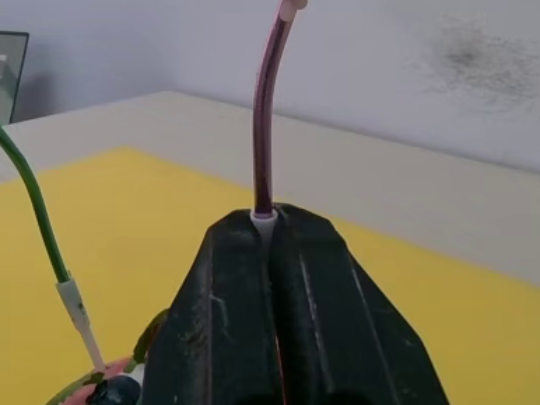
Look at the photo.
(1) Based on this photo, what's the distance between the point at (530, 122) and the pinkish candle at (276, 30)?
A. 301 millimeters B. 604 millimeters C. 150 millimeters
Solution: B
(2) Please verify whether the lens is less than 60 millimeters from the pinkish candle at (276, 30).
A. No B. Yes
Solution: A
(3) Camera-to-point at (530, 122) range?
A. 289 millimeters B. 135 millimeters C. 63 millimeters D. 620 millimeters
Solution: D
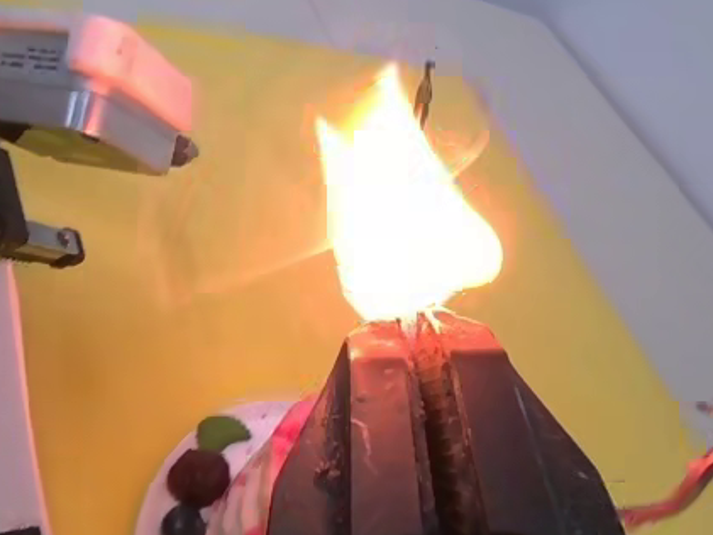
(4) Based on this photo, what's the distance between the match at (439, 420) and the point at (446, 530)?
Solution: 13 millimeters
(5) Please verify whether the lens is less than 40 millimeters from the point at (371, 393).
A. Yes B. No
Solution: B
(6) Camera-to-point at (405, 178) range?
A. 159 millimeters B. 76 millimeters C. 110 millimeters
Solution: C
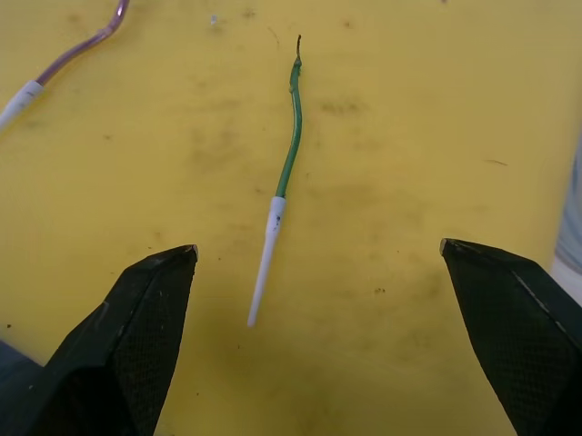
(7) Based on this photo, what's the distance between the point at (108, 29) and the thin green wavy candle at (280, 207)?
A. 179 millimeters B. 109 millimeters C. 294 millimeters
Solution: B
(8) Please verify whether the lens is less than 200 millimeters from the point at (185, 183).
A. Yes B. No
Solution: A
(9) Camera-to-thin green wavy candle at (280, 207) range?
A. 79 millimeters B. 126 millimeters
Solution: B
